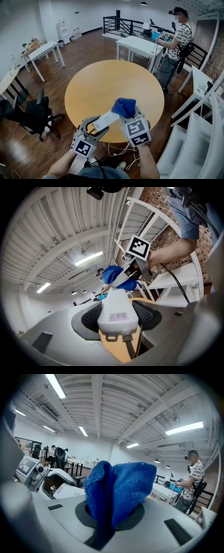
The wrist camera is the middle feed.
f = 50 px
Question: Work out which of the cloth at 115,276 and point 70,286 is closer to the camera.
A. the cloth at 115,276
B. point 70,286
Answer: A

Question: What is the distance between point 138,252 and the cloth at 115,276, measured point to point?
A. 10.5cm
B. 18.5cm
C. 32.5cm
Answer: A

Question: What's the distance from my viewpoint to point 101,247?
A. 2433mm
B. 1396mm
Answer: A

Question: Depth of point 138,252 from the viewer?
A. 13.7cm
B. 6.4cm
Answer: A

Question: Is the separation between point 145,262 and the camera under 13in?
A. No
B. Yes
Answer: B

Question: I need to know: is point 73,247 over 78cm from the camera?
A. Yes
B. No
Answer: A

